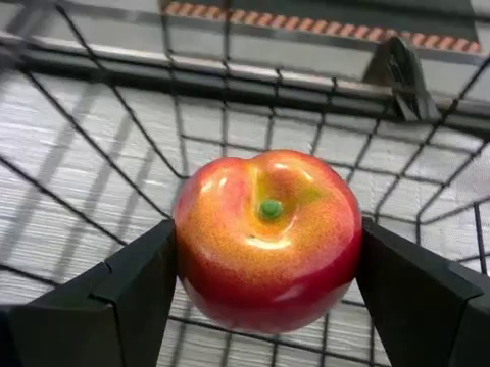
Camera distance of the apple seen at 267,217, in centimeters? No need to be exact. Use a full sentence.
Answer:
The range from the camera to the apple seen at 267,217 is 10 centimeters.
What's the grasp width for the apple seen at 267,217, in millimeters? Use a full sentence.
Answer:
For the apple seen at 267,217, the width is 52 millimeters.
